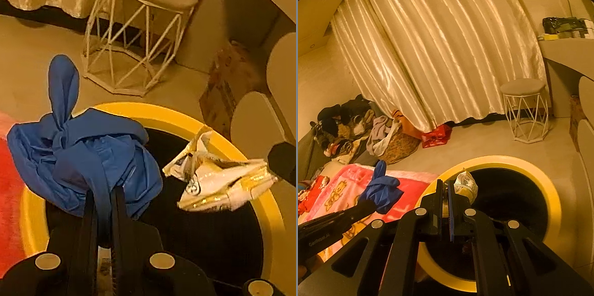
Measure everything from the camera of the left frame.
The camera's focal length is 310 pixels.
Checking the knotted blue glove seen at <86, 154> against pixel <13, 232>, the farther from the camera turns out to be pixel <13, 232>.
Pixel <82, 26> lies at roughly 136.8 cm from the camera.
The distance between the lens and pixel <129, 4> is 120.6 cm.
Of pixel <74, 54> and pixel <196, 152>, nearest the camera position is pixel <196, 152>.
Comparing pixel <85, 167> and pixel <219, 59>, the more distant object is pixel <219, 59>.
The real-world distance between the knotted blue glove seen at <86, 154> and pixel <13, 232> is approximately 16.5 cm.
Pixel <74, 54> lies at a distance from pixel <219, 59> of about 63.8 cm.
